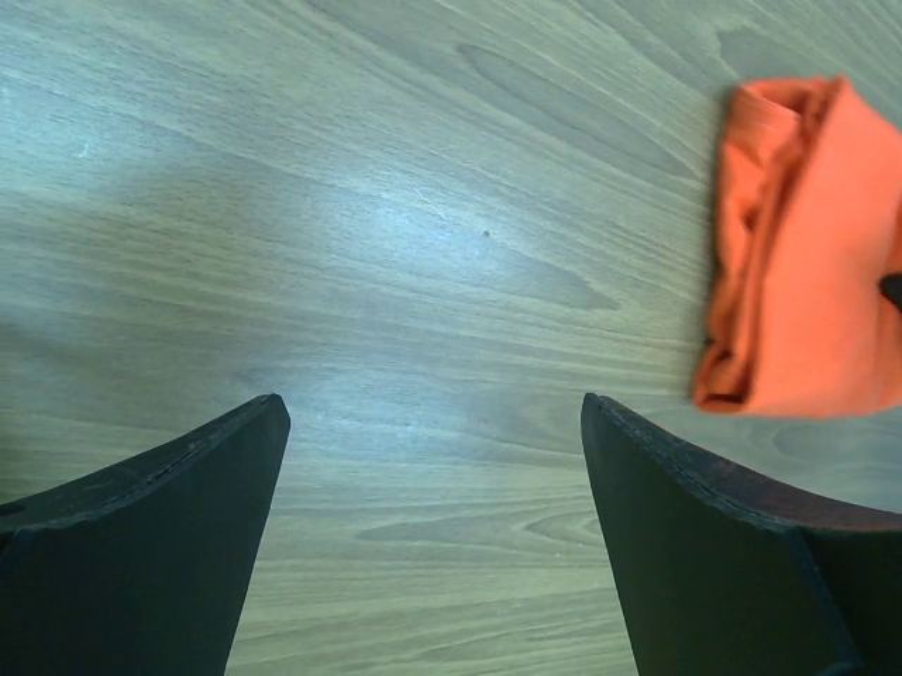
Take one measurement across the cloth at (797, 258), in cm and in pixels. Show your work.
Physical span ≈ 20.5 cm
Edges: (797, 79), (797, 414)
Span in the image = 414 - 79 = 335 px
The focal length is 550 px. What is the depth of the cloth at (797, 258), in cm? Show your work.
Depth = focal length · physical span / span in the image = 550 · 20.5 / 335 = 33.7 cm
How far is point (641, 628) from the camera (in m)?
0.106
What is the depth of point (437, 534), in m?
0.274
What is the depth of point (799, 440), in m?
0.419
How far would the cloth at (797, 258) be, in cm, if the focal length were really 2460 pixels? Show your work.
Depth = focal length · physical span / span in the image = 2460 · 20.5 / 335 = 150.5 cm
